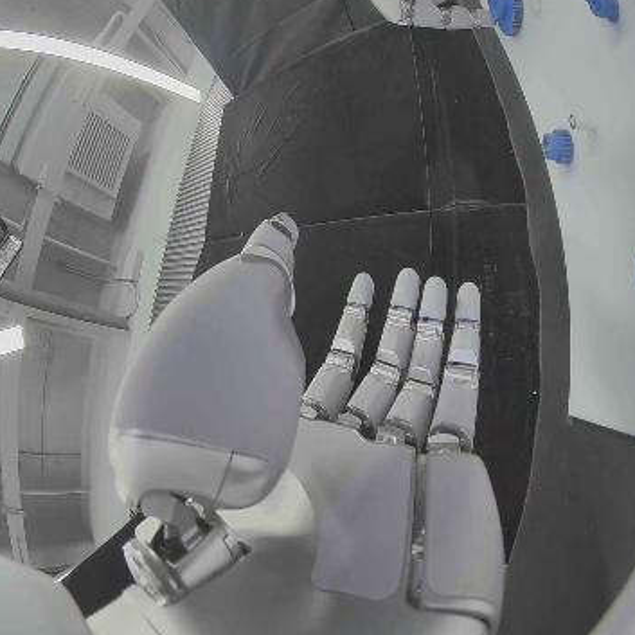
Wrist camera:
So how far away from us is the spot at (x=490, y=384) in this picture? Round it.
Answer: About 0.5 metres.
Taking 2 metres as the threshold, is the spot at (x=216, y=36) beyond it from the camera? True or false?
Answer: False
Estimate how far from the lens the spot at (x=90, y=441) is. Round it.
Answer: It's 1.7 metres away.
Which one is deeper in the image, the spot at (x=211, y=35) or the spot at (x=117, y=187)?
Answer: The more distant is the spot at (x=117, y=187).
how far is it the spot at (x=117, y=187) to the spot at (x=211, y=35)
Round it.
Answer: Estimated: 1.6 metres.
Checking: how far is the spot at (x=94, y=346) from the spot at (x=216, y=36)? Round it.
Answer: It's about 2.4 metres.
Work out how far the spot at (x=107, y=376) is from the camera's viewpoint. Round it.
Answer: The camera is 1.6 metres from the spot at (x=107, y=376).
